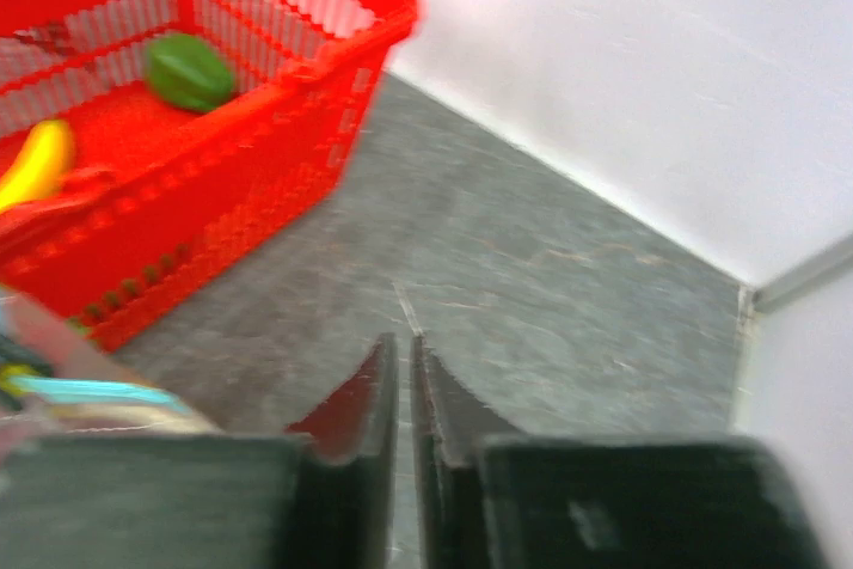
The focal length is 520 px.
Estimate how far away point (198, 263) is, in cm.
44.7
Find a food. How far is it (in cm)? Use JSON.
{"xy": [189, 78], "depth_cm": 55.4}
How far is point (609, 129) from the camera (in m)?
0.66
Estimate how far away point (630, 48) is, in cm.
58.2
